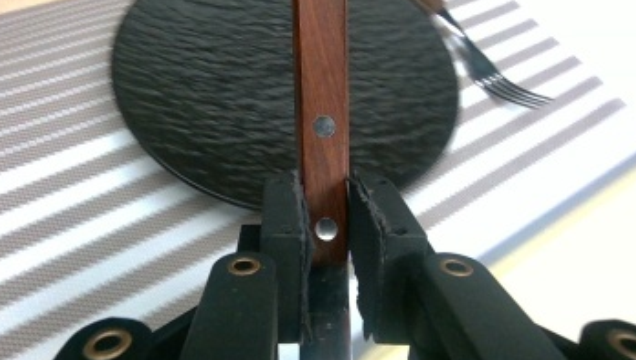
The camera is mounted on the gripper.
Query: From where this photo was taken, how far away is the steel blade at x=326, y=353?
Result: around 9.4 centimetres
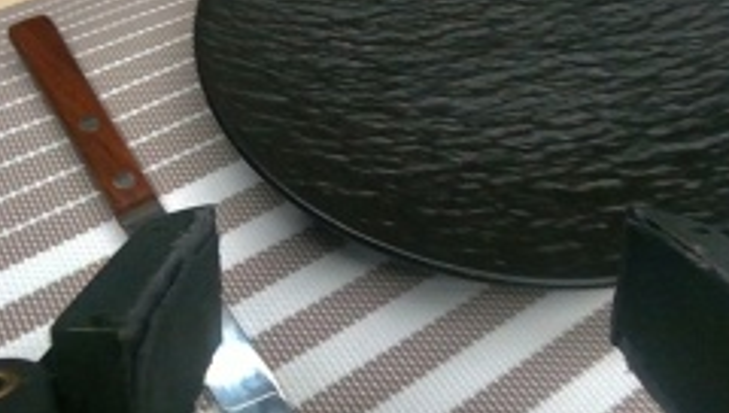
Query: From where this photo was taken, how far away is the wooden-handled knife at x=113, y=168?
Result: around 20.0 centimetres
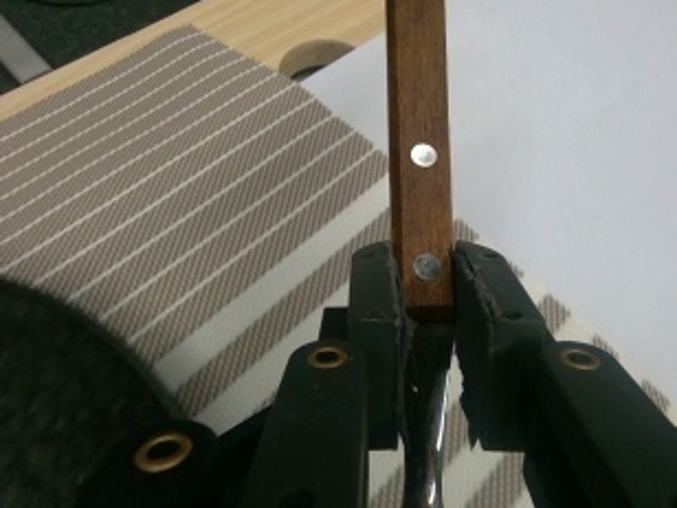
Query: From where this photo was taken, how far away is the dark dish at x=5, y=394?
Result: around 14.4 centimetres
